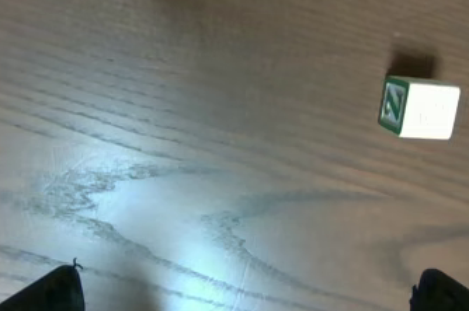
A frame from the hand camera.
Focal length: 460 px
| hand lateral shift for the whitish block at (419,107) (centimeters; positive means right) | 9.0 |
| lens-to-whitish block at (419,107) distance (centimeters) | 24.0 |
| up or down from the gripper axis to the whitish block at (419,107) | down |
